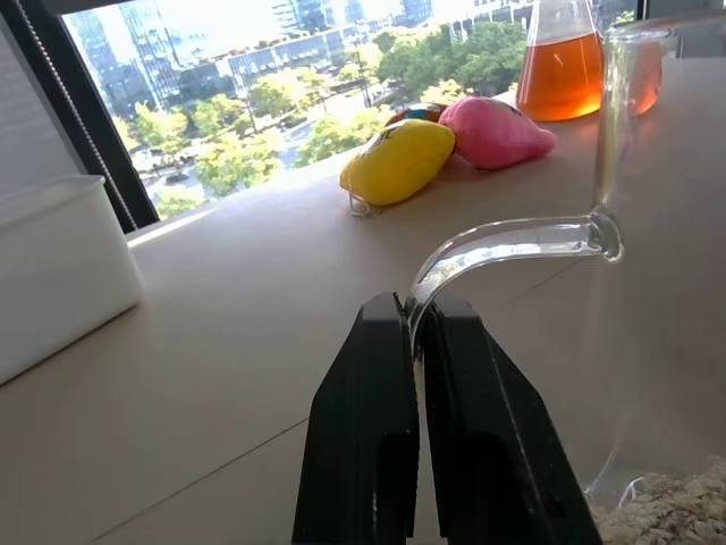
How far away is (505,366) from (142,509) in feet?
0.50

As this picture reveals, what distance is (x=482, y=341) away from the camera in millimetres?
74

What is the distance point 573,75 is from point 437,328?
0.45 metres

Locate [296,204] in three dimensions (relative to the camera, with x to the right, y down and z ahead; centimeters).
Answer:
(-6.1, -6.5, 41.3)

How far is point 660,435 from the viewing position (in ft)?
0.46

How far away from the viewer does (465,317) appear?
80 mm

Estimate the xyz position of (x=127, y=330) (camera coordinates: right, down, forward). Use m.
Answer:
(-0.150, 0.035, 0.283)

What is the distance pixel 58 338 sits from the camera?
27.0 centimetres

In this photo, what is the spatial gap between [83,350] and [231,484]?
172 mm

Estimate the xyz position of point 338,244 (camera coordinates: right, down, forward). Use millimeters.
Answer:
(-18, -22, 318)

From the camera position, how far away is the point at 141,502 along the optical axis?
0.537ft

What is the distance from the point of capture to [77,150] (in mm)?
551

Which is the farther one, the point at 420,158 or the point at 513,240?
the point at 420,158

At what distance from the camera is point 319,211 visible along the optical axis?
1.257 ft

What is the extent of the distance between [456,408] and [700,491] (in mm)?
109

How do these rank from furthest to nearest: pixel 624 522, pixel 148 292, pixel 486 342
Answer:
pixel 148 292, pixel 624 522, pixel 486 342

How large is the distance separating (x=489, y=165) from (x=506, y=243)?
31.3cm

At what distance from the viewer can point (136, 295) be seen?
30.3cm

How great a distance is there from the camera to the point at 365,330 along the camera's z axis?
7.9 cm

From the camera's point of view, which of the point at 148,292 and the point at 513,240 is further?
the point at 148,292

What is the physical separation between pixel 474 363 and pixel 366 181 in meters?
0.31

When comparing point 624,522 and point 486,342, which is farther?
point 624,522

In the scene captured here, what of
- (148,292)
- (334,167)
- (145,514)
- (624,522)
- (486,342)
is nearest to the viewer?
(486,342)
